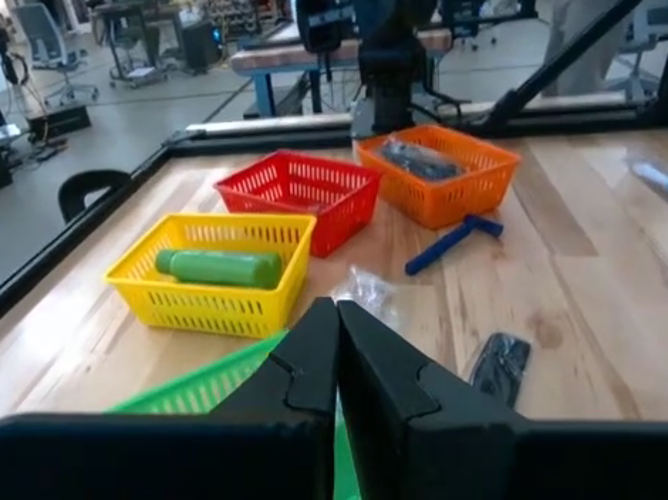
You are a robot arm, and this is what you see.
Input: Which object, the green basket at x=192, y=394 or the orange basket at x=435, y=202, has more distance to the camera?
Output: The orange basket
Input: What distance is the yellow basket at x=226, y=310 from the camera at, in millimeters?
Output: Approx. 351 mm
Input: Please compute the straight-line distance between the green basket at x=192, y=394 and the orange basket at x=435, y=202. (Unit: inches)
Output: Approx. 11.7 in
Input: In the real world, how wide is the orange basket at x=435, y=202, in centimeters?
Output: Approx. 17.6 cm
